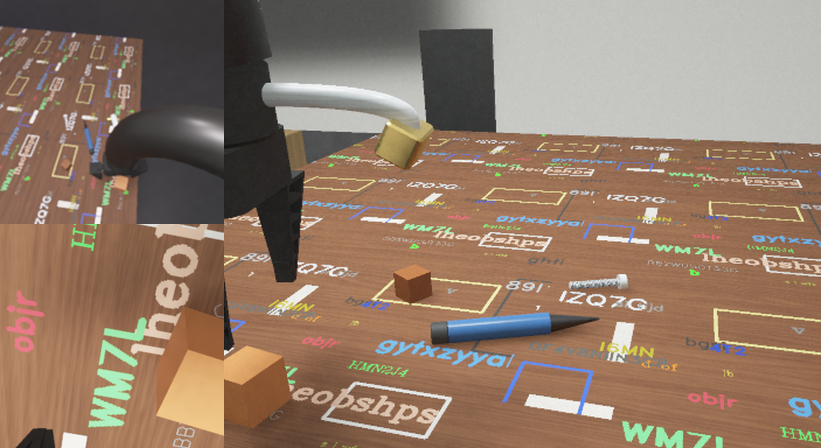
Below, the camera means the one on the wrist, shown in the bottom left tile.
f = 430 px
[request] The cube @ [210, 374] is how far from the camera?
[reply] Approximately 17.3 cm.
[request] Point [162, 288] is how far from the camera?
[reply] Approximately 19.6 cm.
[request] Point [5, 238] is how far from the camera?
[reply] Approximately 19.1 cm.
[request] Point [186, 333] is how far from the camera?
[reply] Approximately 17.9 cm.
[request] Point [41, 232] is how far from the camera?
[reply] Approximately 18.8 cm.
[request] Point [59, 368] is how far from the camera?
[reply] Approximately 22.5 cm.
